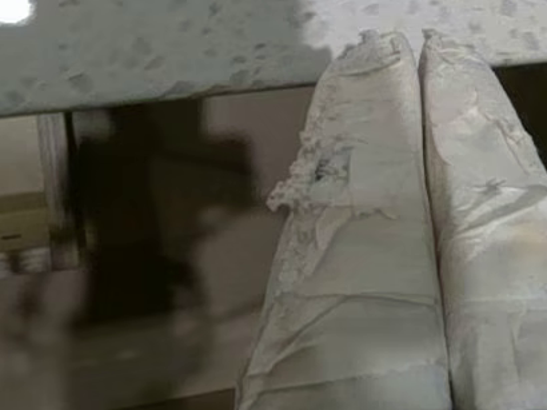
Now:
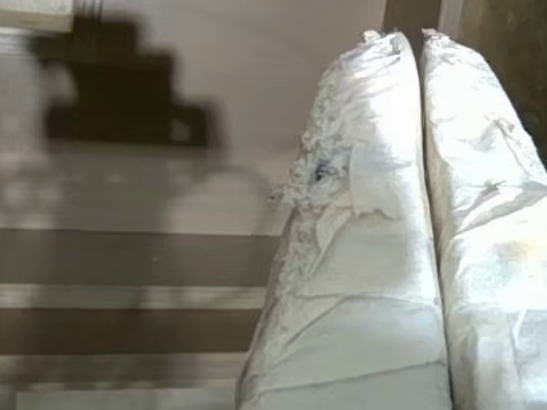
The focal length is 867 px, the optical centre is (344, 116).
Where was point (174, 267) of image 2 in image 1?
out of view
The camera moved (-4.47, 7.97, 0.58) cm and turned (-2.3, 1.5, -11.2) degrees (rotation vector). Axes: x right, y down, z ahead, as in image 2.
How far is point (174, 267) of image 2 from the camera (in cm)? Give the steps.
Match in image 1: out of view, so can't triangulate
Depth ≈ 68.0 cm
